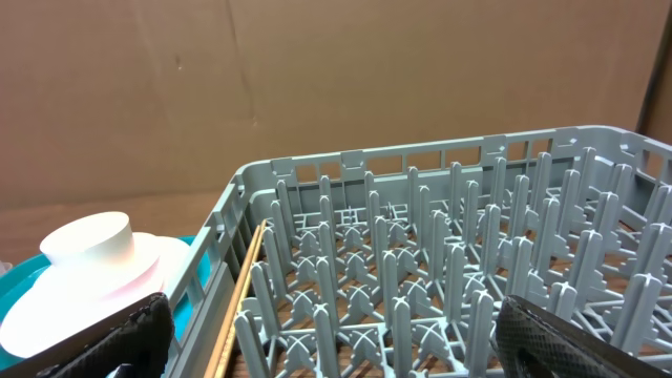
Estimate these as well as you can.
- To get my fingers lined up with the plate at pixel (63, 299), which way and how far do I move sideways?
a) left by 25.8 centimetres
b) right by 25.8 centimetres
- a
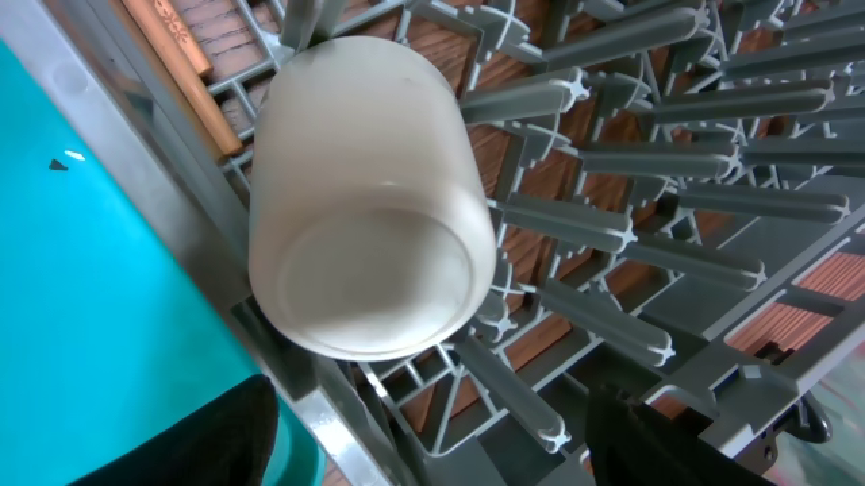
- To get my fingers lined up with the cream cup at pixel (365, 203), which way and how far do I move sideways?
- Left by 1.3 centimetres.
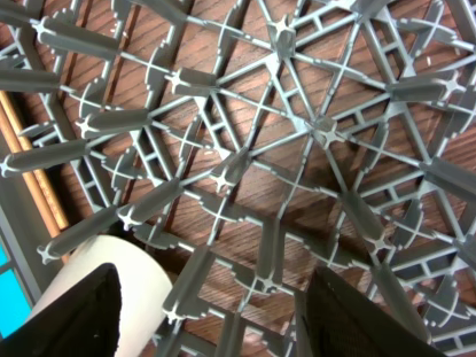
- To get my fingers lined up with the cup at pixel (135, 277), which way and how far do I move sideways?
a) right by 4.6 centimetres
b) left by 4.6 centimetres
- b
